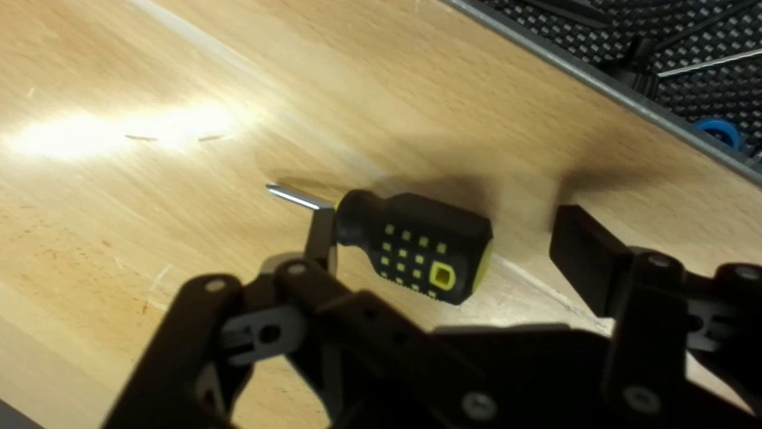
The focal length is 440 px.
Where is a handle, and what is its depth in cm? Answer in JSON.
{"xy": [423, 249], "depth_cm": 15.0}
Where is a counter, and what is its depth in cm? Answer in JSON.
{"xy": [358, 101], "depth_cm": 17.1}
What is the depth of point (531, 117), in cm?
15.5
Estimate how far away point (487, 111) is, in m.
0.158
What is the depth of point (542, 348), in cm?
8.9
